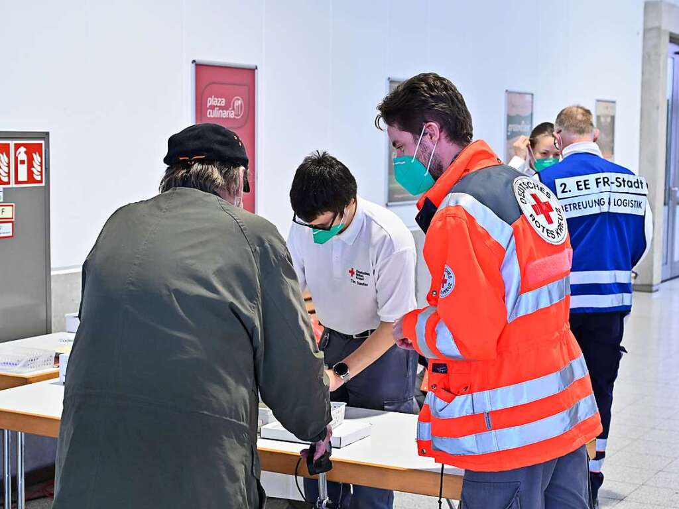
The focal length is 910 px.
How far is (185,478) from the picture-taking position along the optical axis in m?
1.82

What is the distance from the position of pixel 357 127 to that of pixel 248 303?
5.16 meters

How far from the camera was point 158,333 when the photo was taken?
1.83 m

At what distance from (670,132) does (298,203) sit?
10.8 metres

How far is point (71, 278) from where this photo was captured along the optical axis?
478 cm

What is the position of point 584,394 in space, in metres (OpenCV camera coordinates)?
(0.62, 0.35, 2.30)

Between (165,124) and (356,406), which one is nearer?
(356,406)

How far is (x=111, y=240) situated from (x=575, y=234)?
2870 millimetres

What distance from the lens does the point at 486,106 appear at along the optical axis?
342 inches

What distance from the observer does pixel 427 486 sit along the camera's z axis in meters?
2.52

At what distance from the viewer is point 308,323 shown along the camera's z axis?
80.5 inches

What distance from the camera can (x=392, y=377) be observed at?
10.8 ft

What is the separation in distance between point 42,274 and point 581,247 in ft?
8.74

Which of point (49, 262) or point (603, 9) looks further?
point (603, 9)

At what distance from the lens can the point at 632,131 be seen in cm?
1195

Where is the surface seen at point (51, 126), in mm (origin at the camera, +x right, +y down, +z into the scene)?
(-1459, -650, 4609)

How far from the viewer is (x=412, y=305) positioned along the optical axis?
3264 mm

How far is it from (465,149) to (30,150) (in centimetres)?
288

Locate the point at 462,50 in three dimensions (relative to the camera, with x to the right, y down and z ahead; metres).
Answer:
(1.11, -1.84, 8.23)

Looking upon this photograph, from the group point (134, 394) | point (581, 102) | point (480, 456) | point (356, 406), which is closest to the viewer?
point (134, 394)

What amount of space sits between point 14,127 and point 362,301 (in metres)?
2.17

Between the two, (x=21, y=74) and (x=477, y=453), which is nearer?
(x=477, y=453)

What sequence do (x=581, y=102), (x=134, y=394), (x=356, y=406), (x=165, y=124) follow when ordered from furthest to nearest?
(x=581, y=102) → (x=165, y=124) → (x=356, y=406) → (x=134, y=394)
